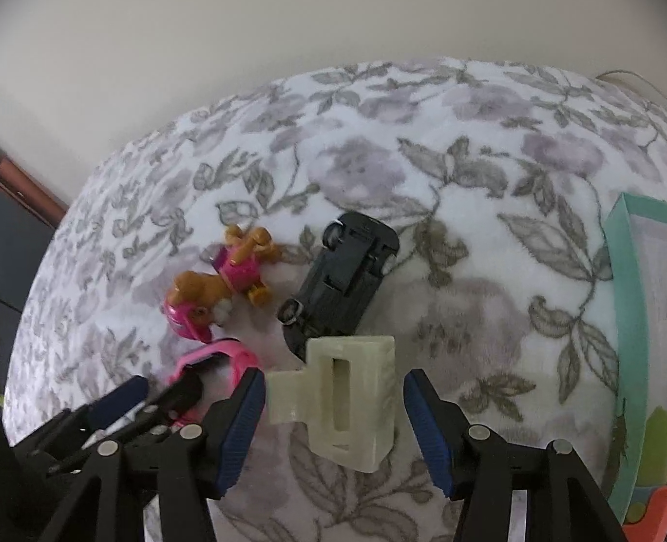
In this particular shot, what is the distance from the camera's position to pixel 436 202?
0.167 metres

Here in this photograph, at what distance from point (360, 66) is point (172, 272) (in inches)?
11.45

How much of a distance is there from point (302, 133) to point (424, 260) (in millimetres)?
167

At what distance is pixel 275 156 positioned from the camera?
242mm

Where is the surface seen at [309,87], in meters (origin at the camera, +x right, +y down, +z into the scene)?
(-0.026, -0.204, 0.289)

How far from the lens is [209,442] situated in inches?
2.70

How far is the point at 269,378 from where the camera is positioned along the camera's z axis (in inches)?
4.38

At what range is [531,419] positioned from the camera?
9.9 cm

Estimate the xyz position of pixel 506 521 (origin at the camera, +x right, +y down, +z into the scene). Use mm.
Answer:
(36, 50, 37)

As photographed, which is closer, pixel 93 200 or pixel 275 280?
pixel 275 280

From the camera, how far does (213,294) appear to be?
0.150 metres

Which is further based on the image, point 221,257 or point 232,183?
point 232,183

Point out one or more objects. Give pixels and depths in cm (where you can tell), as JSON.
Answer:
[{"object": "plain wall", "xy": [278, 25]}, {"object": "black car", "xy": [346, 273], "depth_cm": 13.3}]

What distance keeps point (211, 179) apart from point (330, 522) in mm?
285

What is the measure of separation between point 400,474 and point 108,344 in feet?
0.845

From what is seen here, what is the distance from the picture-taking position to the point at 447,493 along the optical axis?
0.190ft

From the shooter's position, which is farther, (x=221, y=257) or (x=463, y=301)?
(x=221, y=257)

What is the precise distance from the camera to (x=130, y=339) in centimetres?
20.3
